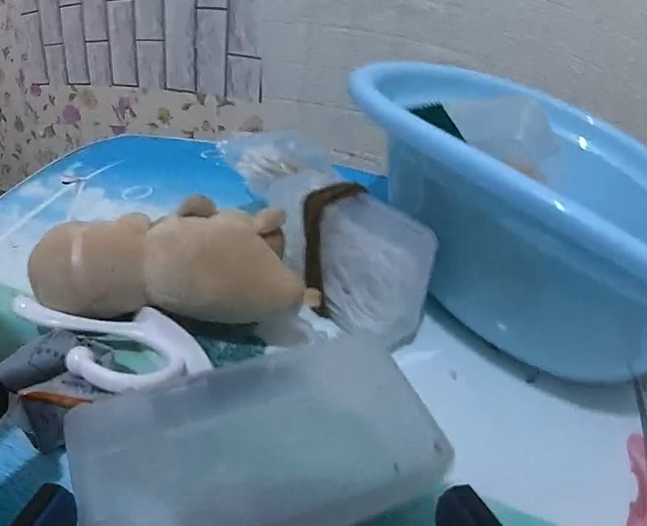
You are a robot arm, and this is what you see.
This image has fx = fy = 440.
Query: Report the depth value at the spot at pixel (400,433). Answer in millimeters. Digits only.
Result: 124
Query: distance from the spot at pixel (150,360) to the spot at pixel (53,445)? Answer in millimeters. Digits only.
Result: 56
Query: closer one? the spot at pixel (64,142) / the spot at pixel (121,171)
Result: spot at pixel (121,171)
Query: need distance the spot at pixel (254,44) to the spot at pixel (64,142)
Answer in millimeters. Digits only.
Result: 628
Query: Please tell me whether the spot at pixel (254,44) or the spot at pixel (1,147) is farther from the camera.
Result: spot at pixel (1,147)
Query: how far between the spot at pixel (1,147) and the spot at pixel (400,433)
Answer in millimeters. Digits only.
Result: 1476
